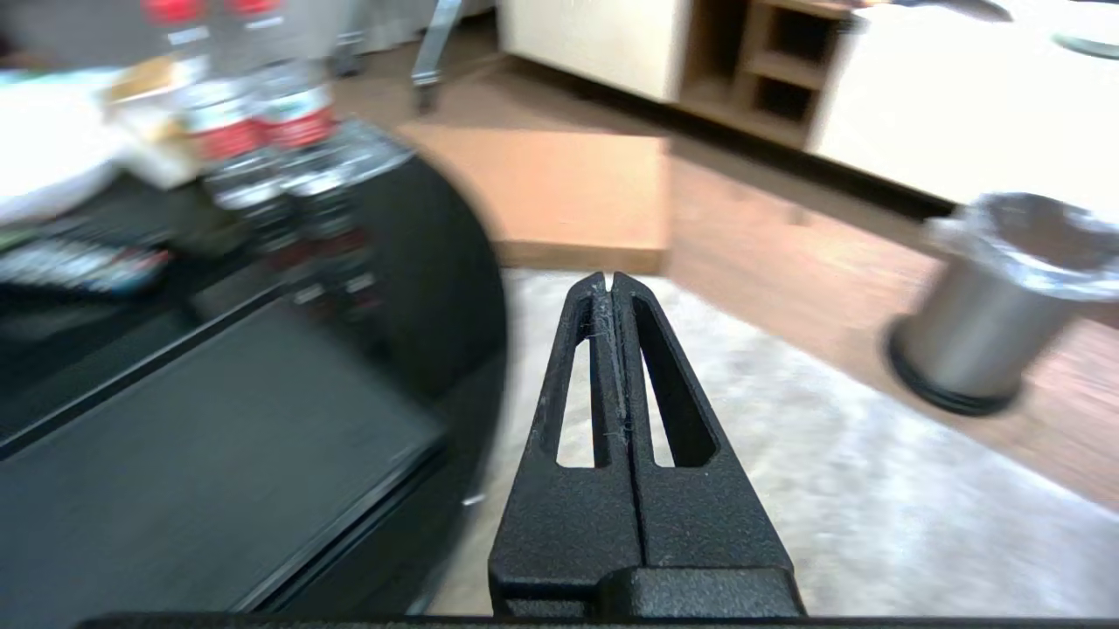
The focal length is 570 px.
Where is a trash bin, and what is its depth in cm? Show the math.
Pixel: (989, 333)
Opposite edges: (965, 414), (1049, 198)
Size in the image = √((1049 - 965)² + (414 - 198)²) = 232 px
Real size ≈ 36.1 cm
Distance from the camera = focal length × real size / size in the image = 570 × 36.1 / 232 = 88.7 cm
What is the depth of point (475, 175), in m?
1.339
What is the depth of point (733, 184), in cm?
144.7
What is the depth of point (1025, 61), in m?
0.978
